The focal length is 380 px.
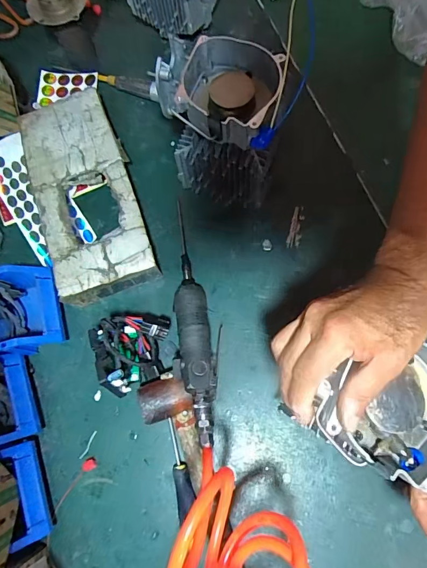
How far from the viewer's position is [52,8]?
0.59 m

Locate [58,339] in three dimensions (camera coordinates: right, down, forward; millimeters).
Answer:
(-216, 77, 530)

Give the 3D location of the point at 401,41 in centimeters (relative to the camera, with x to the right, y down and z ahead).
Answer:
(72.4, -93.2, 146.1)

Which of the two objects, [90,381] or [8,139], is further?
[8,139]

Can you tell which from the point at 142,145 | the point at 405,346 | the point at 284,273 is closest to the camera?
the point at 405,346

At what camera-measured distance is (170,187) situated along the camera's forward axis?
621 mm

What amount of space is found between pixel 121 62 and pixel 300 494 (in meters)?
0.78

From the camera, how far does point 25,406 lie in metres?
0.51

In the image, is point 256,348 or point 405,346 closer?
point 405,346

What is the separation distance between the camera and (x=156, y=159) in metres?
0.63

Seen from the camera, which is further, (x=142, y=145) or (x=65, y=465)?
(x=142, y=145)

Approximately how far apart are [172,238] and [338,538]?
0.46 m

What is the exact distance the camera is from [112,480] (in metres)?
0.51

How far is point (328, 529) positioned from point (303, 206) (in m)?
0.45

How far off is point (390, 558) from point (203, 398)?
30.0 centimetres

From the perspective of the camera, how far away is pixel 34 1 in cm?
58.4

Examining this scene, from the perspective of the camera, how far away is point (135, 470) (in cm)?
50.8

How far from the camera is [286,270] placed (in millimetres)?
563

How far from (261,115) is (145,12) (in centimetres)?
41.8

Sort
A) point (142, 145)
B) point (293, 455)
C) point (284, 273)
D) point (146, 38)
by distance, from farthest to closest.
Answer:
1. point (146, 38)
2. point (142, 145)
3. point (284, 273)
4. point (293, 455)

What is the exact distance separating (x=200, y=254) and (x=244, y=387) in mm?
208

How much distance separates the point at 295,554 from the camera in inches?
12.11

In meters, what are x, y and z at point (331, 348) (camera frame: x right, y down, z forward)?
(0.088, 0.048, 0.285)
